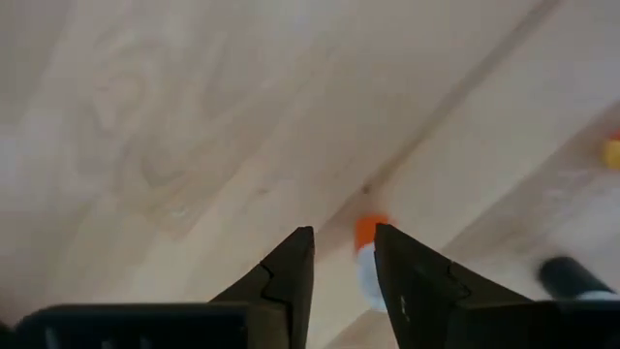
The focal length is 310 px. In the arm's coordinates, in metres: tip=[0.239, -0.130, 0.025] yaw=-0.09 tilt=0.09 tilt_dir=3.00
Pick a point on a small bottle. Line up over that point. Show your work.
Small bottle: pixel (366, 223)
Where the gripper would land: (342, 193)
Error right in the picture ~ 0.011 m
Error up in the picture ~ -0.015 m
Picture right, in the arm's axes = (cos(yaw), sin(yaw)) = (cos(-0.09), sin(-0.09)) = (0.996, -0.090)
Picture up, in the arm's axes = (-sin(yaw), cos(yaw)) = (0.090, 0.996)
Move = error right * picture right + error up * picture up = 0.011 * (0.996, -0.090) + (-0.015) * (0.090, 0.996) = (0.010, -0.016) m
New position = tip + move = (0.239, -0.130) + (0.010, -0.016) = (0.249, -0.146) m
Length of the move = sqrt(0.010**2 + (-0.016)**2) = 0.019 m
Lined up already (within 0.02 m)? 0.019 < 0.02, so yes
